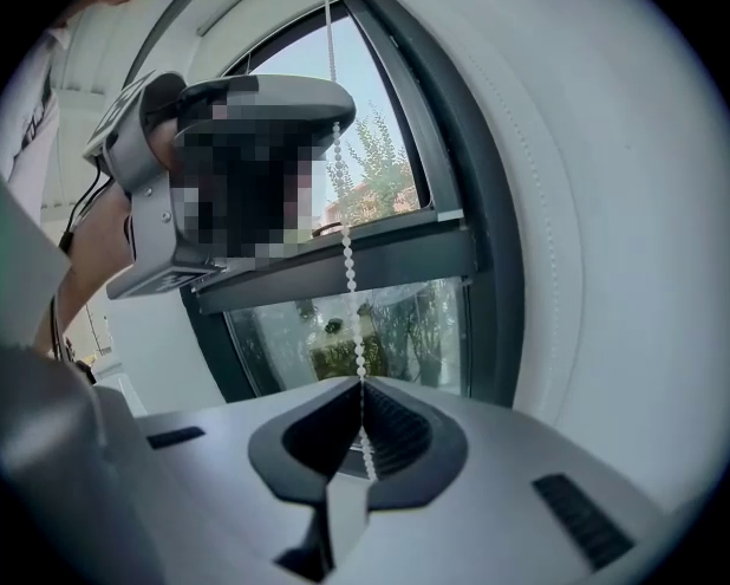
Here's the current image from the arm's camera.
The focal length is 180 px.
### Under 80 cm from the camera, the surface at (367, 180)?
Yep.

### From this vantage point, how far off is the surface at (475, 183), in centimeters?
15.9 cm.

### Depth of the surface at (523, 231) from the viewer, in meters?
0.142 m.

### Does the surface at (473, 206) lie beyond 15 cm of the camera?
Yep.

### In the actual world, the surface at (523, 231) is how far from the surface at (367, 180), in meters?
0.393 m.

